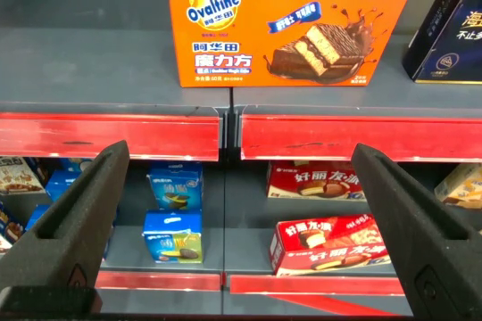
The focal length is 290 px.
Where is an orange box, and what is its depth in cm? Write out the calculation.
Position in the image: (253, 43)
Edges: (175, 43), (386, 43)
Size in the image = 386 − 175 = 211 px
Actual size ≈ 17.0 cm
Distance = focal length × actual size / size in the image = 290 × 17.0 / 211 = 23.4 cm
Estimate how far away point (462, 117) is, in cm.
24.3
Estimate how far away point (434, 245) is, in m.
0.07
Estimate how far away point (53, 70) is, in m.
0.29
